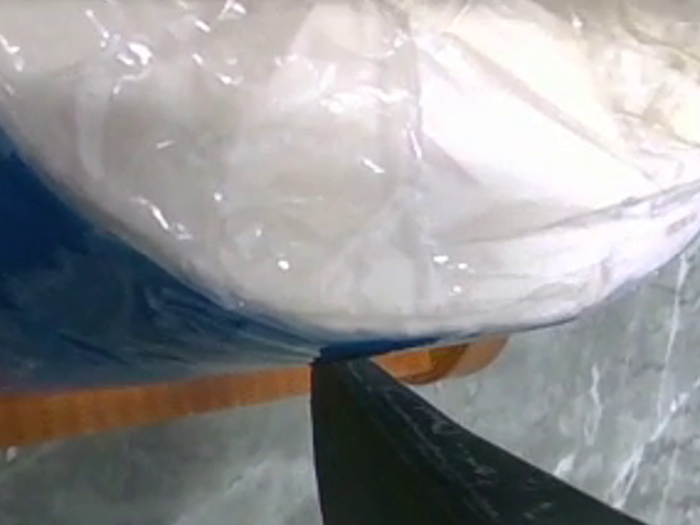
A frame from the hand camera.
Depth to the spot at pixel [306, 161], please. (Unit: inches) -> I'd say 3.0 in.
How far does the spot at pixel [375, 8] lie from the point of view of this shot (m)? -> Close to 0.078 m.
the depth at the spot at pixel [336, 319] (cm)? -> Its depth is about 7.8 cm.
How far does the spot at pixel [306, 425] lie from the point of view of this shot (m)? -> 0.235 m from the camera.
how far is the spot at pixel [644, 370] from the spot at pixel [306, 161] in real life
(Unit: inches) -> approx 9.7 in
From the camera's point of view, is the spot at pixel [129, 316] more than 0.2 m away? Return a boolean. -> false
